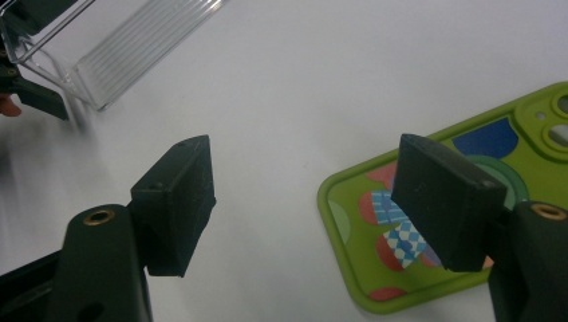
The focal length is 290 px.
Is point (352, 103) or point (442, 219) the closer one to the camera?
point (442, 219)

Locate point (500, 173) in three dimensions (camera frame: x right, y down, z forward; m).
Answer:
(0.109, 0.007, 0.145)

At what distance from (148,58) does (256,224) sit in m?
0.21

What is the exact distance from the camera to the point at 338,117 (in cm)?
19.7

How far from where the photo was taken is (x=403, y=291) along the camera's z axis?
141 millimetres

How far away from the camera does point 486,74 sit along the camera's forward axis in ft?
0.58

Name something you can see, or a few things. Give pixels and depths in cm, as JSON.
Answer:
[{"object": "case", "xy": [365, 201], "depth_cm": 16.1}]

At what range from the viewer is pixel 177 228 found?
74 millimetres

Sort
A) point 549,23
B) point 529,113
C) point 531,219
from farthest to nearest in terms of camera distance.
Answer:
point 549,23
point 529,113
point 531,219

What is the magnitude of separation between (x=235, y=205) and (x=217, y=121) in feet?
0.24

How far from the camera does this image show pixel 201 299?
0.18m

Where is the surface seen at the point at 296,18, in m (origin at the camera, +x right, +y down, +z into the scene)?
(0.011, -0.121, 0.247)

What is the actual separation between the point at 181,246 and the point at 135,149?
0.20m

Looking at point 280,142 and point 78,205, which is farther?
point 78,205

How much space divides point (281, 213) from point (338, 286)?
0.172 feet

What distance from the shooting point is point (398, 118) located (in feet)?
0.60

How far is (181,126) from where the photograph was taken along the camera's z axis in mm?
238

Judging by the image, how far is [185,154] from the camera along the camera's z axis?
88 millimetres
